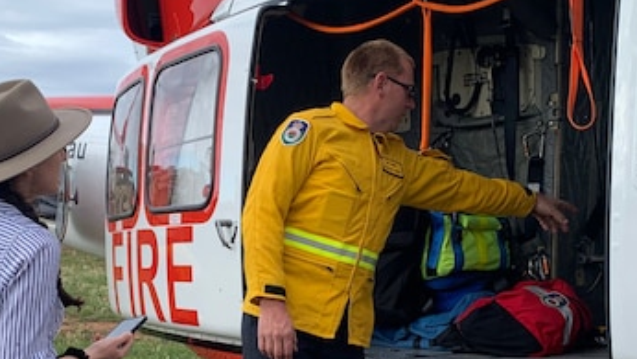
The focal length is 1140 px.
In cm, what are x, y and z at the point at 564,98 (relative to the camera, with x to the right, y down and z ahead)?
(99, -33, 465)

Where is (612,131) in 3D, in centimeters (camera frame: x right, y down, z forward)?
(81, -13, 317)

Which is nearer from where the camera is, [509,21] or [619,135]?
[619,135]

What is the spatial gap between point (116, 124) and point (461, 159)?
1786 millimetres

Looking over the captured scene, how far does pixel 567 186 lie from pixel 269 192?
1.62 meters

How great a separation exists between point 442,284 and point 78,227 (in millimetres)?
4327

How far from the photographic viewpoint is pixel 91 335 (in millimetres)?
11287

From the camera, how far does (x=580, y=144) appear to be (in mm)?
4723

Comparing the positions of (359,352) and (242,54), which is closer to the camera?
(359,352)

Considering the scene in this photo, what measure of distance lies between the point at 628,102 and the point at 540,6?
1562 millimetres

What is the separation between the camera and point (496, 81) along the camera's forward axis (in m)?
4.94

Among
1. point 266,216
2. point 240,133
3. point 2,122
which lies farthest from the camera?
point 240,133

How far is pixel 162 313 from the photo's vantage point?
4837mm

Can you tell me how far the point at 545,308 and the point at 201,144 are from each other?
5.22 ft

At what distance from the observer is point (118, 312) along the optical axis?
544 cm

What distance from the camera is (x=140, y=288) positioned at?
5.08 metres

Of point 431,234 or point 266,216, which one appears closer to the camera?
point 266,216

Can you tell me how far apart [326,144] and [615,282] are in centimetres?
106

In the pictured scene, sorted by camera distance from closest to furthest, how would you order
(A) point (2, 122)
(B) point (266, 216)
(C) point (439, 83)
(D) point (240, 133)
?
(A) point (2, 122), (B) point (266, 216), (D) point (240, 133), (C) point (439, 83)

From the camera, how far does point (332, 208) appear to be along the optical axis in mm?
3634

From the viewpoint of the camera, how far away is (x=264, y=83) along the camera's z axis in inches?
178

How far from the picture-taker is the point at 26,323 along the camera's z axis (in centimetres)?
264

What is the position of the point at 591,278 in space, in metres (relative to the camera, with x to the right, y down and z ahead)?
(1.09, 0.39, 4.56)
